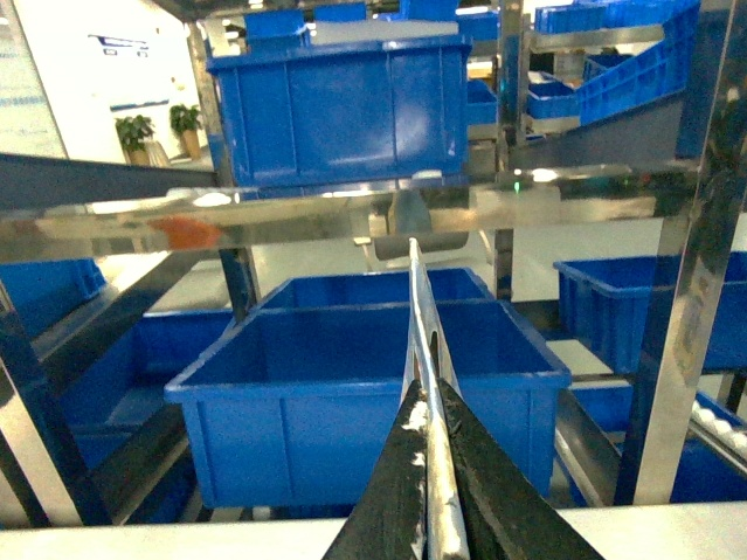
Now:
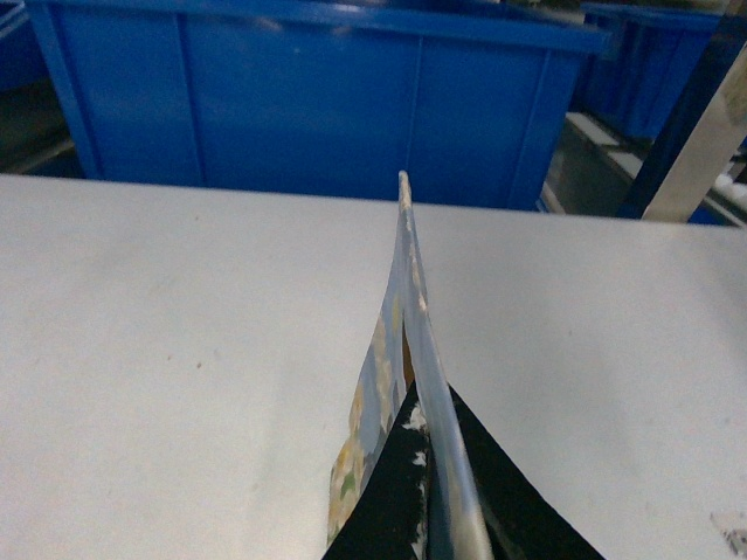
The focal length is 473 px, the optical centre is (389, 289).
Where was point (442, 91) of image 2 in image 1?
hidden
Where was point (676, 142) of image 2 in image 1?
[637, 449]
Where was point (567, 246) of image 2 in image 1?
hidden
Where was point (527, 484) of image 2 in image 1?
on the gripper
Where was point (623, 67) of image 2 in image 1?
[598, 318]
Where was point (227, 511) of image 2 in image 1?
out of view
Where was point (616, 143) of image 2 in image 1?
[610, 371]
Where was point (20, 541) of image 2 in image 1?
out of view
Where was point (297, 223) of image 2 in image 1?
hidden
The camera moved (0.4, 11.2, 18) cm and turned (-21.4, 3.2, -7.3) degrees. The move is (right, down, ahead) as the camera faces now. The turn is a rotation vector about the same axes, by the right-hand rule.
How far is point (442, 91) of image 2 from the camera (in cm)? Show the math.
In image 1: hidden, so can't triangulate
Estimated depth ~ 38.0 cm
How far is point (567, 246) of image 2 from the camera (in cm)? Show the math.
In image 1: hidden, so can't triangulate
Estimated depth ~ 34.8 cm
